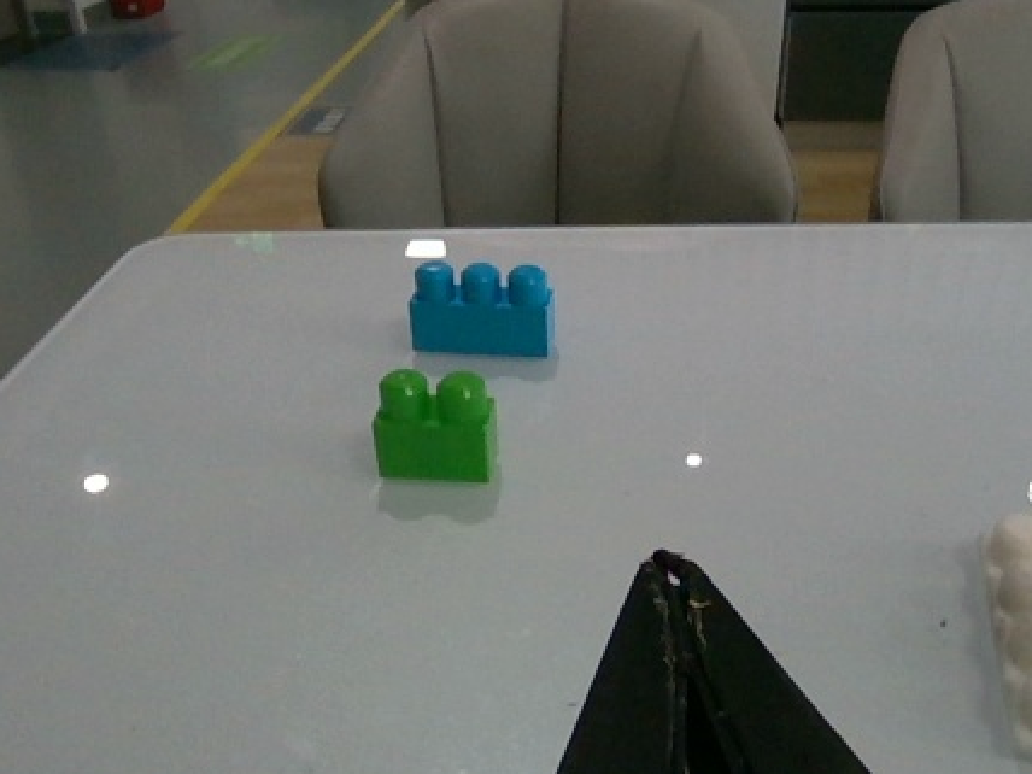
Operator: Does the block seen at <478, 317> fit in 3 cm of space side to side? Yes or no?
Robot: No.
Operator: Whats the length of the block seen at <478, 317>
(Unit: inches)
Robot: 3.8 in.
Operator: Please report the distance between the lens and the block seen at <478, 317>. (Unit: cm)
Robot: 65.3 cm.
